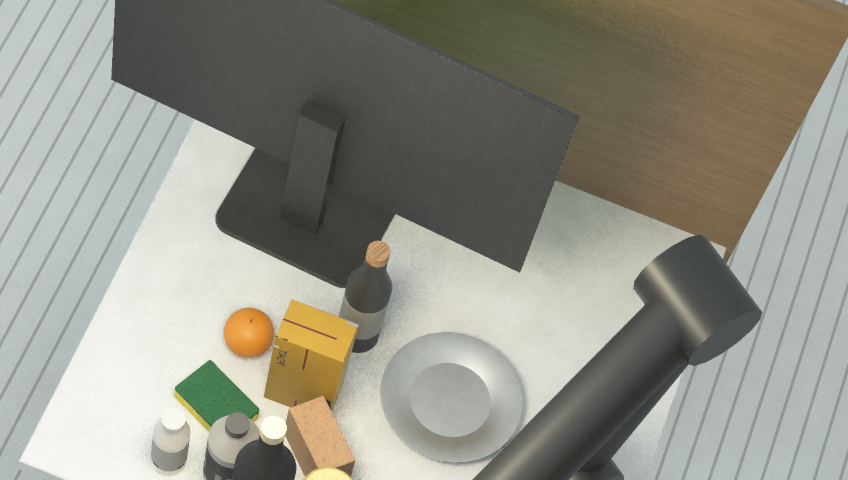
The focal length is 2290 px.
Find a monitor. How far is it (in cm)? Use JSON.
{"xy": [346, 128], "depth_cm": 297.9}
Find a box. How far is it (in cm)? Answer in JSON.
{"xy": [317, 438], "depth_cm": 295.2}
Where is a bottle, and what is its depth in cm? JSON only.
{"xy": [227, 445], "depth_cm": 287.3}
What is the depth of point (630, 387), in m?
2.646
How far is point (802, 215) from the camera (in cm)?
415.4
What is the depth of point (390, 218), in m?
3.208
